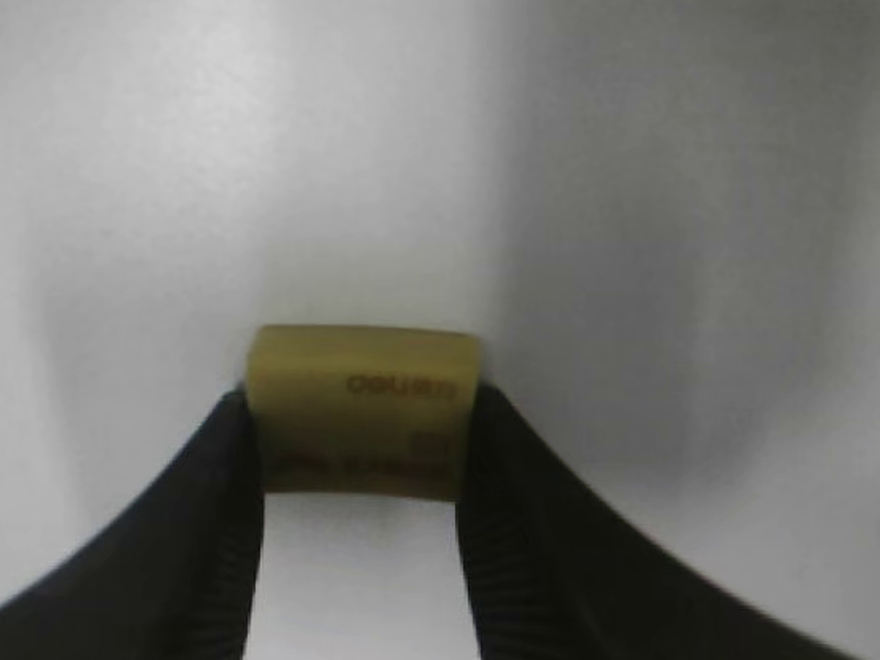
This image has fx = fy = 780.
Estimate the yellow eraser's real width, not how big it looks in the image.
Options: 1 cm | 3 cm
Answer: 3 cm
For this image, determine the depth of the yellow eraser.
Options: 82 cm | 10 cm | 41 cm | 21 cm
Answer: 10 cm
